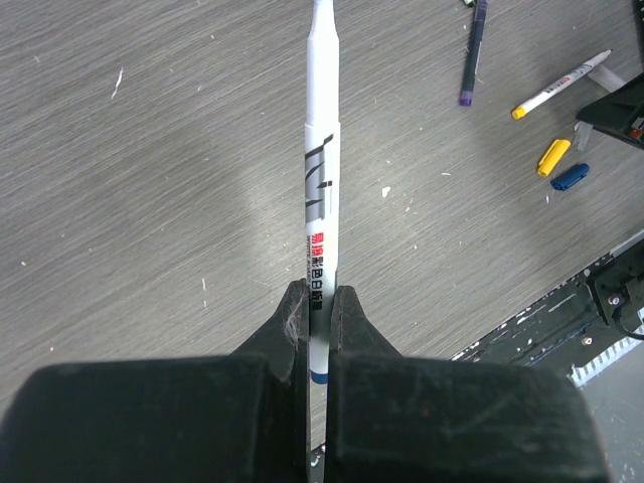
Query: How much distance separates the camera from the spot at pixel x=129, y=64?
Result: 30.4cm
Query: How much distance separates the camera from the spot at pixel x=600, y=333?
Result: 45.2cm
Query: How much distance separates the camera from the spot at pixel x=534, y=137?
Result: 40.0cm
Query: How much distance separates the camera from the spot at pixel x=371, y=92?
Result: 35.3cm
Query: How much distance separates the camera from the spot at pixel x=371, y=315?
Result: 38.4cm
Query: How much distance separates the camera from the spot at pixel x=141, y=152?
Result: 31.5cm
